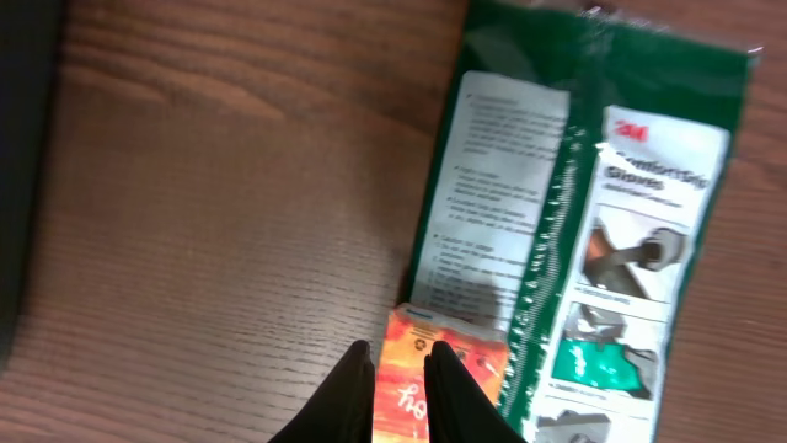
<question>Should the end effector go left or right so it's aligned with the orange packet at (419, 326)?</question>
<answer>To line up with the orange packet at (419, 326), the gripper must shift right.</answer>
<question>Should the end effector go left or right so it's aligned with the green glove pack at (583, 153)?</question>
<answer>To line up with the green glove pack at (583, 153), the gripper must shift right.</answer>
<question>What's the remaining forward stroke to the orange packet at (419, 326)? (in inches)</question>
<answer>Along where the gripper points, the separation between its tips and the orange packet at (419, 326) is 2.4 in.</answer>
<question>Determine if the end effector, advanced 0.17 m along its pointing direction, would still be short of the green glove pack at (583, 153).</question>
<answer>nope</answer>
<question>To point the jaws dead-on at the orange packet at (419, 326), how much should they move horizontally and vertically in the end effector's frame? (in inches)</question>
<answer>In the gripper's frame, pointing the fingers straight at the orange packet at (419, 326) calls for a shift of 0.4 in right and 1.6 in down.</answer>
